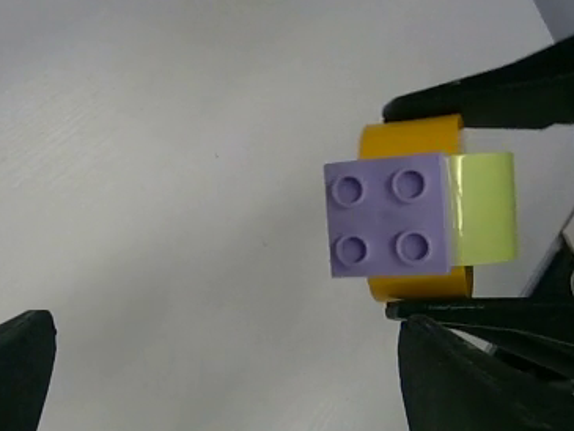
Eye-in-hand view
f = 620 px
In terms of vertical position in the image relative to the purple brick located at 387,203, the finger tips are further down.
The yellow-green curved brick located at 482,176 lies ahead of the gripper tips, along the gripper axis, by 4.4 centimeters.
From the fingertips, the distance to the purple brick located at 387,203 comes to 5.3 centimeters.
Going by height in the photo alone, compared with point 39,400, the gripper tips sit higher.
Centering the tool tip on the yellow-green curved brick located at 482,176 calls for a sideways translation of 7.2 centimeters to the right.
